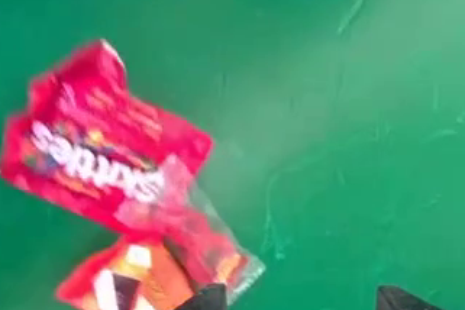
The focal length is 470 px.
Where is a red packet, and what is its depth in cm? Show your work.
Position in the image: (90, 141)
Opposite edges: (30, 87), (154, 202)
Apparent span = √((154 − 30)² + (202 − 87)²) = 169 px
True span ≈ 6.8 cm
Depth = focal length × true span / apparent span = 470 × 6.8 / 169 = 18.9 cm
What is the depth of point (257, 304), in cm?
25.1
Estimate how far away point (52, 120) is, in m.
0.191
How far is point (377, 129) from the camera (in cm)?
26.6
